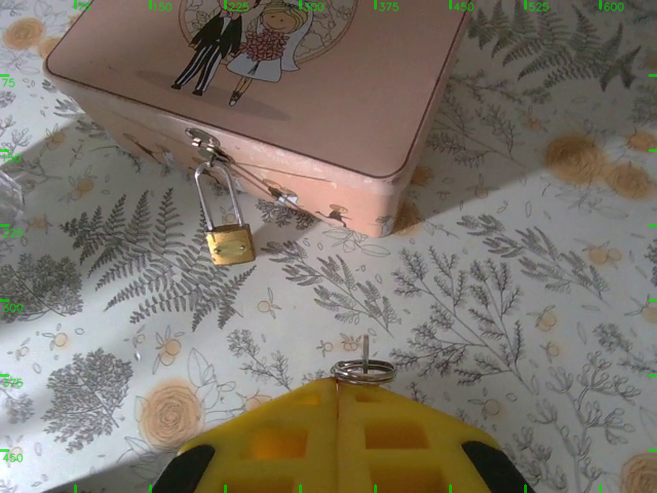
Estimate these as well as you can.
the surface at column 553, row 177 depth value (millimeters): 299
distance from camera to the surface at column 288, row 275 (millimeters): 284
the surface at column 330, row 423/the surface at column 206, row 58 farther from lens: surface at column 206, row 58
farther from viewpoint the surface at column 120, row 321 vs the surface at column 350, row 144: surface at column 120, row 321
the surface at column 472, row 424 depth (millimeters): 244
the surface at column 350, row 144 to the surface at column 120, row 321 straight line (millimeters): 201
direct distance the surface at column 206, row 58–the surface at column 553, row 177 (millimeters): 258
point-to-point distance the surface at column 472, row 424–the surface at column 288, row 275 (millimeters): 152
